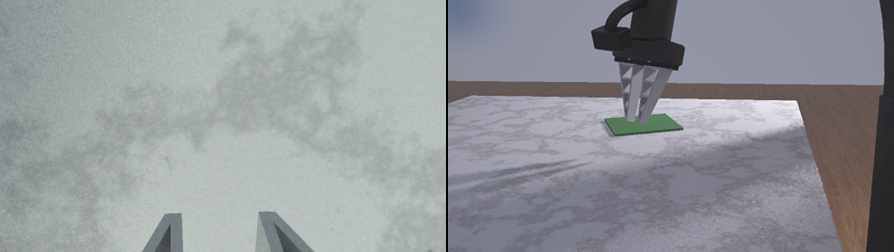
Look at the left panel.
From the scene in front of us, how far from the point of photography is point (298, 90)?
0.14m

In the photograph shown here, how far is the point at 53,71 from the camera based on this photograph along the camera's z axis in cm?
13.1

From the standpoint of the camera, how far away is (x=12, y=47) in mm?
128

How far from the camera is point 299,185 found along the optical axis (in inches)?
5.86

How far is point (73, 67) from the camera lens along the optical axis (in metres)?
0.13

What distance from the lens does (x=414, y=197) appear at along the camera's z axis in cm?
15.5

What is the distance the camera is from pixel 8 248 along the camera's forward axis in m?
0.14

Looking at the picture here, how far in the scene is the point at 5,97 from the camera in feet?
0.43
